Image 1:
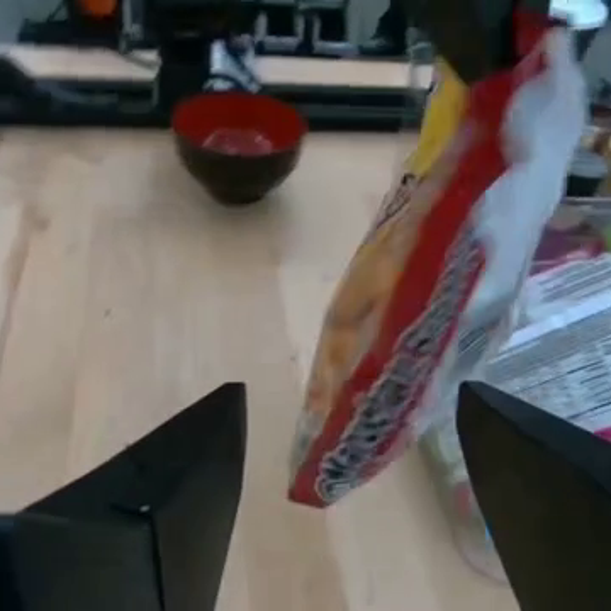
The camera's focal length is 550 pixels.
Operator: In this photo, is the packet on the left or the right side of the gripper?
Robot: right
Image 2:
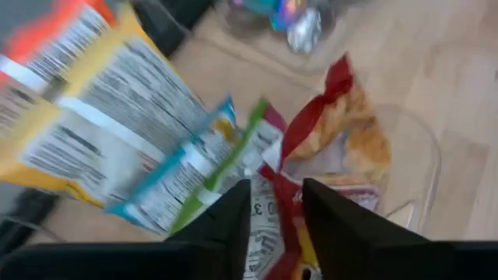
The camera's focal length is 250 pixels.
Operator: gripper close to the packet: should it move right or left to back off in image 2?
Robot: right
